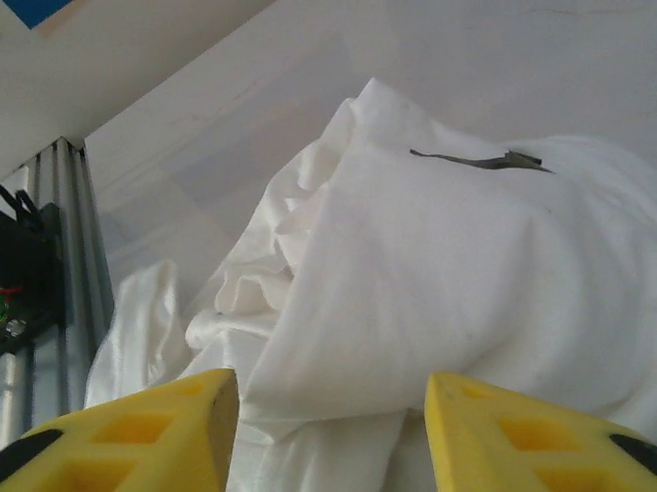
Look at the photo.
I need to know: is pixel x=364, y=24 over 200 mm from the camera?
yes
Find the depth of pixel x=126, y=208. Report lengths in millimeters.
It's 393 mm away.
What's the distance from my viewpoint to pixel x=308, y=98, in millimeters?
Roughly 379 mm.
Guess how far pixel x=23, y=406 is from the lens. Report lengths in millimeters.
280 mm or so.
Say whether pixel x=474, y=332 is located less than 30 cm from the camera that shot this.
yes
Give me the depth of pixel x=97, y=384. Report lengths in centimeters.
About 23.5 cm.
